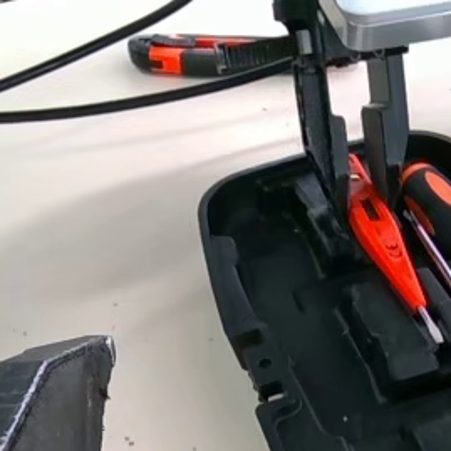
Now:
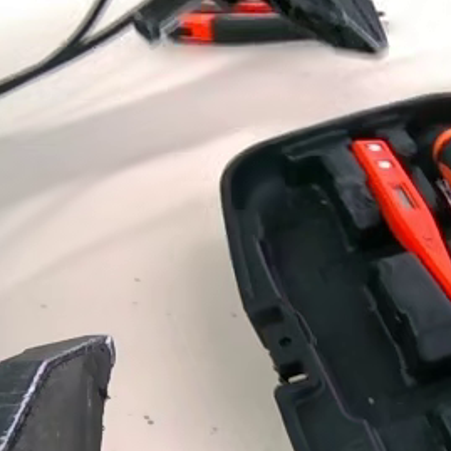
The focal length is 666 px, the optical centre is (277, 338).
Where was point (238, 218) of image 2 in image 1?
[216, 245]
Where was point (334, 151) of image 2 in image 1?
[306, 183]
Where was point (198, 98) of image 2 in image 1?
[170, 128]
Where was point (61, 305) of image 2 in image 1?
[38, 328]
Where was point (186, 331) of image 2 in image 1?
[164, 353]
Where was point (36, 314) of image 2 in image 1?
[12, 336]
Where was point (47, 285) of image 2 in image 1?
[23, 308]
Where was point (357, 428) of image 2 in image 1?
[335, 444]
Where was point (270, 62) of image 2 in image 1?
[239, 96]
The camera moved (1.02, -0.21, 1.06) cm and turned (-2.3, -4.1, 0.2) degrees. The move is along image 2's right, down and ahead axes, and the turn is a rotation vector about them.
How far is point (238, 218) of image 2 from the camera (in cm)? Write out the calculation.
Same point in image 1: (216, 245)
Lens distortion: small
With the camera's turn undone = (216, 245) rotated by (2.3, 4.1, -0.2) degrees = (263, 218)
Disparity in x = 263 - 238 = 25 px
Pixels from centre = 263 - 277 = -14 px
Depth = (focal length * move right - pixels from centre * move ahead) / disparity = (666 * 1.02 - (-14) * 1.06) / 25 = (679.32 - (-14.84)) / 25 = 694.16 / 25 = 27.8 cm
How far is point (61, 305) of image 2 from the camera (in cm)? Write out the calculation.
Same point in image 1: (38, 328)
Lens distortion: small
With the camera's turn undone = (38, 328) rotated by (2.3, 4.1, -0.2) degrees = (90, 302)
Disparity in x = 90 - 61 = 29 px
Pixels from centre = 90 - 277 = -187 px
Depth = (focal length * move right - pixels from centre * move ahead) / disparity = (666 * 1.02 - (-187) * 1.06) / 29 = (679.32 - (-198.22)) / 29 = 877.54 / 29 = 30.3 cm
